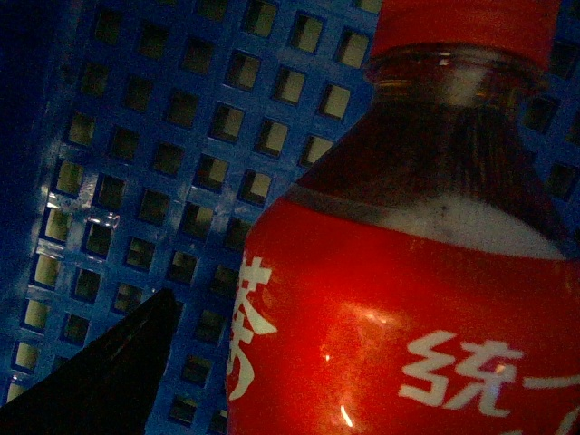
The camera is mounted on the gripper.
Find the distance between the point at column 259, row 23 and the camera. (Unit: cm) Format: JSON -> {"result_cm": 10.1}
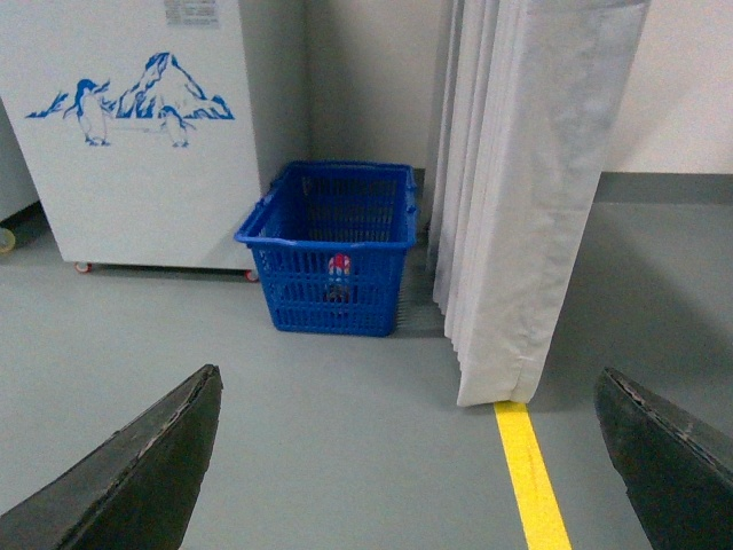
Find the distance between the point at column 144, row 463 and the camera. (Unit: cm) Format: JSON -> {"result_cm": 7.2}
